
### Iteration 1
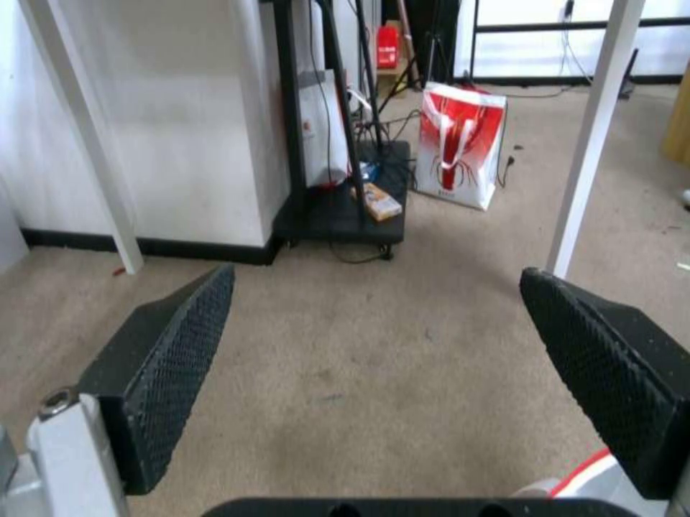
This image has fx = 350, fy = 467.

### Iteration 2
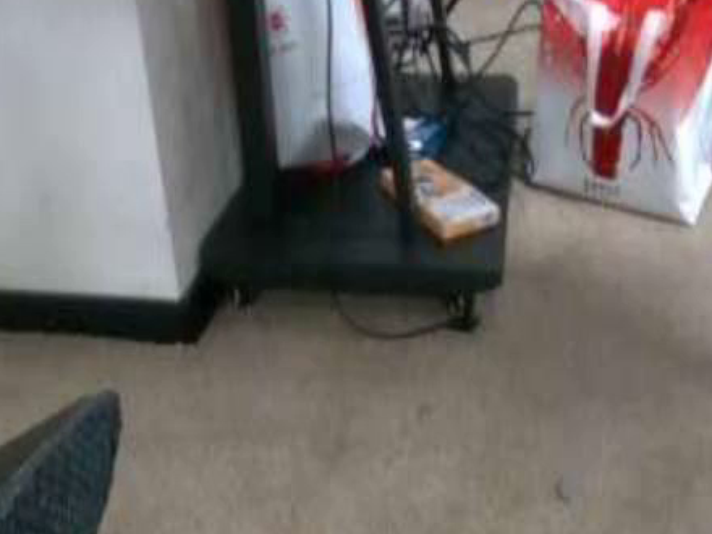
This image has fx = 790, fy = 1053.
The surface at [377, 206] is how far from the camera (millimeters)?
Around 1140 millimetres
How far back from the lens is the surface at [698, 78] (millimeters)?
Around 1153 millimetres
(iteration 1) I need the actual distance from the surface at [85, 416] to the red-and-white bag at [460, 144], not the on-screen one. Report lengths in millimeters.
Around 1251 millimetres
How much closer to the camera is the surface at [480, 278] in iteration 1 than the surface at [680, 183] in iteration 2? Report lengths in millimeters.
228 millimetres
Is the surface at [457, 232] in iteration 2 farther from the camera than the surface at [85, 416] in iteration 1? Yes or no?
Yes
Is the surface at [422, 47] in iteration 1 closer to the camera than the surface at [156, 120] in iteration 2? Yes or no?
No
